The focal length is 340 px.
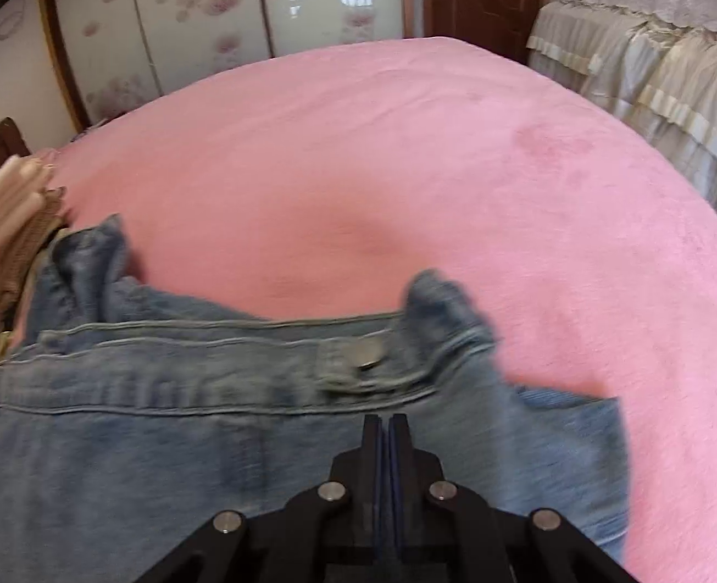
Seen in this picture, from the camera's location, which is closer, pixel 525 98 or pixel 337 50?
pixel 525 98

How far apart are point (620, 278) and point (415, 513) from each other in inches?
7.37

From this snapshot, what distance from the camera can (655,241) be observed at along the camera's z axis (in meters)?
0.179

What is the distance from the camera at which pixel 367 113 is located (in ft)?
1.204

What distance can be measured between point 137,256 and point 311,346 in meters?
0.208

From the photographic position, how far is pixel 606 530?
75 millimetres

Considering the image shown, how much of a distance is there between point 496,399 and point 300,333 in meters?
0.092

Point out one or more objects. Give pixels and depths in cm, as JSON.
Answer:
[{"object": "jacket", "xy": [162, 451], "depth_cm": 11.5}, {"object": "button", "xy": [364, 353], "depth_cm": 13.9}]

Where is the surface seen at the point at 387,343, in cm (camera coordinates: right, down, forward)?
(1.2, 2.2, 14.3)

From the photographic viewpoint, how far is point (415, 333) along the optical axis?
0.138 m

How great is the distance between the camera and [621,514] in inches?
3.03

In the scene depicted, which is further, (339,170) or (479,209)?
(339,170)

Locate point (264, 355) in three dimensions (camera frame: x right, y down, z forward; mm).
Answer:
(-43, 28, 147)

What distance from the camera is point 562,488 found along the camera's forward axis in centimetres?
9.1

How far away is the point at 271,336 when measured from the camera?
156mm

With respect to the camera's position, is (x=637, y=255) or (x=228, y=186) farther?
(x=228, y=186)

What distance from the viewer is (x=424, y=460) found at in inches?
3.41

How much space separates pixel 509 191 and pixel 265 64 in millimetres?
1038
